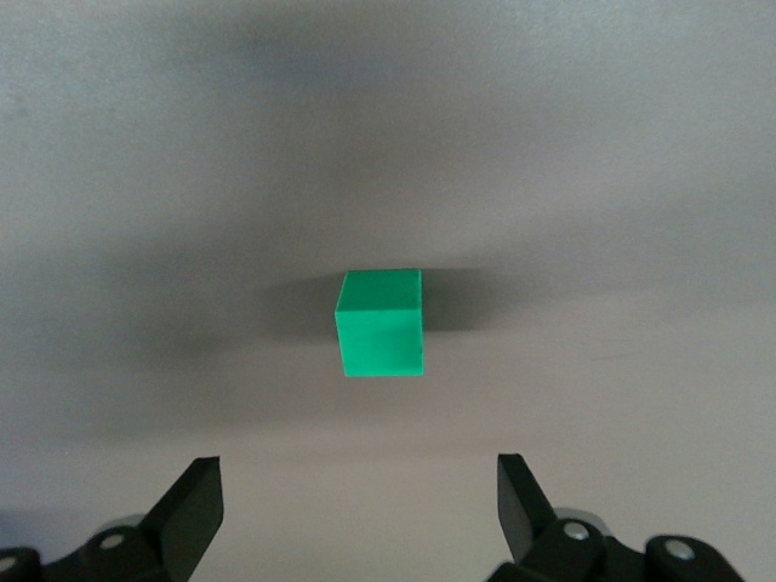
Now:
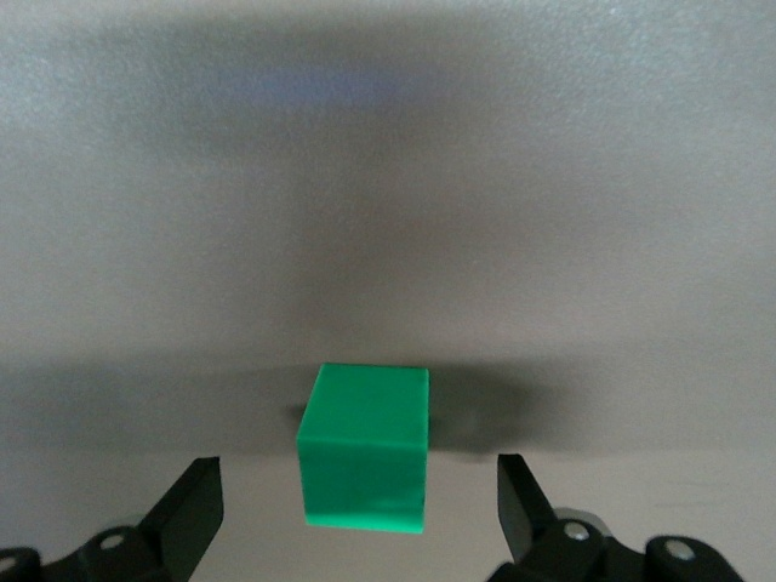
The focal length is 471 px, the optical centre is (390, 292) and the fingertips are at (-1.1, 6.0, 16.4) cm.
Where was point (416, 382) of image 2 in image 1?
[413, 277]
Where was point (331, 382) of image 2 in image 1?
[354, 279]
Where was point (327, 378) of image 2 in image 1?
[351, 278]
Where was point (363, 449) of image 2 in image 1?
[380, 316]
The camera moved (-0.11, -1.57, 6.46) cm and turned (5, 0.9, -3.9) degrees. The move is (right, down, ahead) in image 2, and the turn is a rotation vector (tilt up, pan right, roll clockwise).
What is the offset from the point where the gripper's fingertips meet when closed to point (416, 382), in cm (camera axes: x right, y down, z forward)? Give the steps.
In image 1: (413, 277)
Lens distortion: small
Corrected for the turn = (413, 277) rotated by (-5, -0.9, 3.9) degrees = (405, 319)
Shift in y = 319 - 382 = -63 px
Pixels from centre = 319 - 292 = 27 px
Depth = (focal length · move down - pixels from centre · move ahead) / shift = (471 · (-1.57) - 27 · 6.46) / (-63) = (-739.47 - 174.42) / (-63) = -913.89 / (-63) = 14.5 cm
Right of the camera = (x - centre x) · depth / focal length = (416 - 390) · 14.5 / 471 = 0.8 cm
Down from the camera = (y - centre y) · depth / focal length = (382 - 292) · 14.5 / 471 = 2.8 cm
Offset = (right, down, depth) - fingertips = (0.8, 2.8, 14.5) - (-1.1, 6.0, 16.4) = (1.9, -3.2, -1.9) cm
Would the fingertips close on that exact spot? no
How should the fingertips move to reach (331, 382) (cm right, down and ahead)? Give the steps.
In image 1: (354, 279)
Lens distortion: small
Corrected for the turn = (354, 279) rotated by (-5, -0.9, 3.9) degrees = (346, 317)
Shift in y = 317 - 382 = -65 px
Pixels from centre = 317 - 292 = 25 px
Depth = (focal length · move down - pixels from centre · move ahead) / shift = (471 · (-1.57) - 25 · 6.46) / (-65) = (-739.47 - 161.5) / (-65) = -900.97 / (-65) = 13.9 cm
Right of the camera = (x - centre x) · depth / focal length = (331 - 390) · 13.9 / 471 = -1.7 cm
Down from the camera = (y - centre y) · depth / focal length = (382 - 292) · 13.9 / 471 = 2.7 cm
Offset = (right, down, depth) - fingertips = (-1.7, 2.7, 13.9) - (-1.1, 6.0, 16.4) = (-0.6, -3.3, -2.5) cm
Would the fingertips close on that exact spot? no
